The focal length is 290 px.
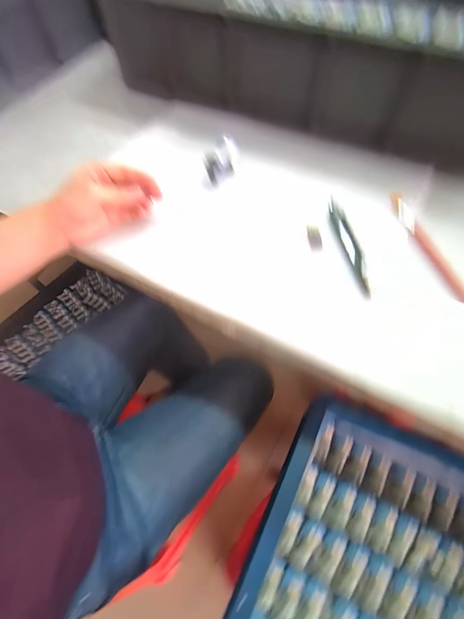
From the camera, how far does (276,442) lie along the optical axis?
2.754ft

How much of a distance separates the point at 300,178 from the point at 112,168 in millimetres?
254

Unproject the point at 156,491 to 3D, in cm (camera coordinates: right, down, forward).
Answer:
(-10.5, 25.4, 36.9)

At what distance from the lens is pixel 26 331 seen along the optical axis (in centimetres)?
109.7

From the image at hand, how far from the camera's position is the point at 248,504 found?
83.5 centimetres

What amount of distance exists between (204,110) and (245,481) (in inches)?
37.75

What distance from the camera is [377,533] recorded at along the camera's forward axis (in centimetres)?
36.7

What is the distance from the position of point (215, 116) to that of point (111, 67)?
0.280 metres

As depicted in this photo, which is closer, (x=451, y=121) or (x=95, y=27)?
(x=451, y=121)

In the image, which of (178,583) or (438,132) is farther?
(178,583)

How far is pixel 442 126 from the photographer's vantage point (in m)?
0.372

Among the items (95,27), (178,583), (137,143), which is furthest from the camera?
(178,583)

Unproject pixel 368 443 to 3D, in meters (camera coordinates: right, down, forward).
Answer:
(0.203, 0.208, 0.421)

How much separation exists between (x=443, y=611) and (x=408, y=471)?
157mm

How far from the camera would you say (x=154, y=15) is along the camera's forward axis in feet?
1.391

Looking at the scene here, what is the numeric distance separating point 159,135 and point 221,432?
47.1 centimetres

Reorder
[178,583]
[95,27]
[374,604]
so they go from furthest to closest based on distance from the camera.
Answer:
[178,583], [95,27], [374,604]

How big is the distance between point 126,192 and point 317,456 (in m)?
0.440

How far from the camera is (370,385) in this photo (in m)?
0.257

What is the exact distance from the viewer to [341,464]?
41.5 centimetres

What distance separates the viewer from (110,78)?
1.907ft

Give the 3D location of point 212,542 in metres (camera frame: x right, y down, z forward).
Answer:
(-0.064, 0.714, 0.800)

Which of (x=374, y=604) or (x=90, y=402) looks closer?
(x=374, y=604)
